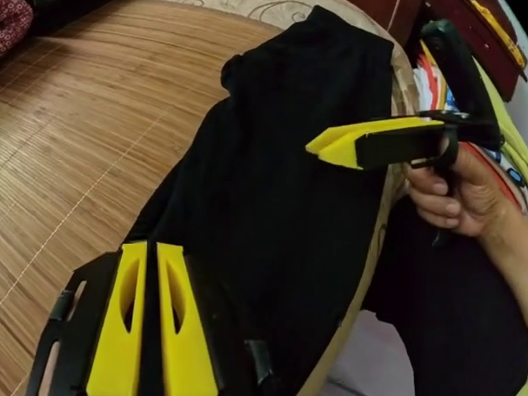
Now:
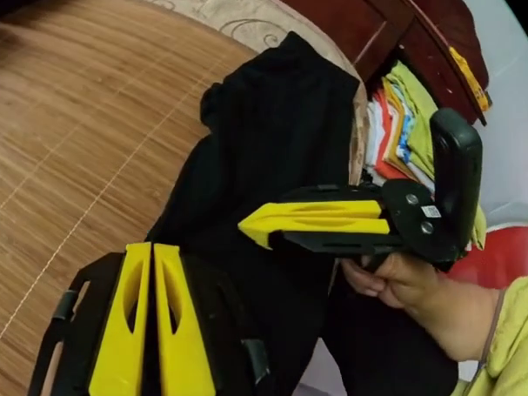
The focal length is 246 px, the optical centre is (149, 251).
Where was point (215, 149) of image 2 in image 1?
[231, 108]
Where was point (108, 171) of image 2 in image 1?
[135, 134]
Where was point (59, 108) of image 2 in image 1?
[99, 93]
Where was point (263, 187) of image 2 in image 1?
[284, 137]
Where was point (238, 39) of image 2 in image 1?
[266, 21]
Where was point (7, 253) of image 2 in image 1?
[49, 198]
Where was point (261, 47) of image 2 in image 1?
[288, 24]
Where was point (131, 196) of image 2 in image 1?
[154, 151]
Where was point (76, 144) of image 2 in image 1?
[111, 117]
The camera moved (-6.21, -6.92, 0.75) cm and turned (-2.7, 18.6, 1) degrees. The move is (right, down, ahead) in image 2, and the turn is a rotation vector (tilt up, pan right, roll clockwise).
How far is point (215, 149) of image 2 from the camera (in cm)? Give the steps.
Match in image 1: (231, 108)
Lens distortion: too large to triangulate
Estimated depth ≈ 24.6 cm
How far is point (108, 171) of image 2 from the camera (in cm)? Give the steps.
Match in image 1: (135, 134)
Lens distortion: too large to triangulate
Estimated depth ≈ 23.9 cm
